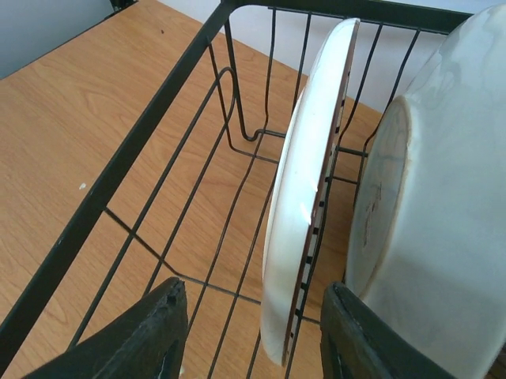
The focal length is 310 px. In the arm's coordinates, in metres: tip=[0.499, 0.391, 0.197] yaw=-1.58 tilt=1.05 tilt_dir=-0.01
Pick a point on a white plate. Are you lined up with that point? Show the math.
White plate: pixel (297, 193)
Going straight down, the gripper lands at: (257, 312)
Gap right in the picture ~ 0.014 m
Gap up in the picture ~ 0.031 m
Picture right, in the arm's axes = (cos(yaw), sin(yaw)) = (cos(-1.58), sin(-1.58)) = (-0.009, -1.000)
Picture up, in the arm's axes = (-sin(yaw), cos(yaw)) = (1.000, -0.009)
Move = gap right * picture right + gap up * picture up = 0.014 * (-0.009, -1.000) + 0.031 * (1.000, -0.009) = (0.031, -0.014) m
Goal = tip + move = (0.499, 0.391) + (0.031, -0.014) = (0.530, 0.377) m
Length of the move = sqrt(0.031**2 + (-0.014)**2) = 0.034 m
Lined up (within 0.02 m)? 0.034 >= 0.02, so no
